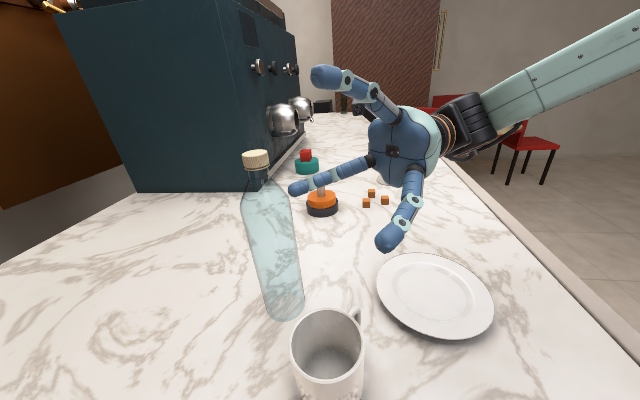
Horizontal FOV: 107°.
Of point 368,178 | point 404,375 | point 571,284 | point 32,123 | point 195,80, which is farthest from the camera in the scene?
point 32,123

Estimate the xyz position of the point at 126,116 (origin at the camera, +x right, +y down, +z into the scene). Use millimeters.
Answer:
(-703, -303, 864)

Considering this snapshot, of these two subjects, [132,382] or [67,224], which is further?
[67,224]

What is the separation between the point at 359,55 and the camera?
245.4cm

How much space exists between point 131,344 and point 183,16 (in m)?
0.83

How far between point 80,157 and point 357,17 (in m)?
2.48

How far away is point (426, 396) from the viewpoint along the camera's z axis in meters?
0.31

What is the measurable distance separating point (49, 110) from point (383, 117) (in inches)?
64.35

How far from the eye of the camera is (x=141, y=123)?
34.20 inches

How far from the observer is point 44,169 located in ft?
3.62

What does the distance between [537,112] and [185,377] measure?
1.967 feet

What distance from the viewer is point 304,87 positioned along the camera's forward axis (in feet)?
11.64

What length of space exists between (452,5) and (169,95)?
3.58 metres

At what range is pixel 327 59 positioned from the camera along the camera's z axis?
3.34m

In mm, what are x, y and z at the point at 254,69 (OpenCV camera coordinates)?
(-241, -480, 876)

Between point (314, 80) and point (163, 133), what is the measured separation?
0.91 meters

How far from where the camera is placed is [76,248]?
0.69m

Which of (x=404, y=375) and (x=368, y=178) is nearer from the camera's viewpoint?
(x=404, y=375)

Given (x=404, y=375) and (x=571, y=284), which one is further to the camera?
(x=571, y=284)

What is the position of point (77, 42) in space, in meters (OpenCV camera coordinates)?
(-0.783, -0.508, 0.768)

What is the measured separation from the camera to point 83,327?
44.8 centimetres

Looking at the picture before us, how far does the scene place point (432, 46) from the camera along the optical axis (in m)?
2.33

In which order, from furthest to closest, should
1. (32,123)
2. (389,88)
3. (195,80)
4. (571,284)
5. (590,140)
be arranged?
(590,140) → (389,88) → (32,123) → (195,80) → (571,284)
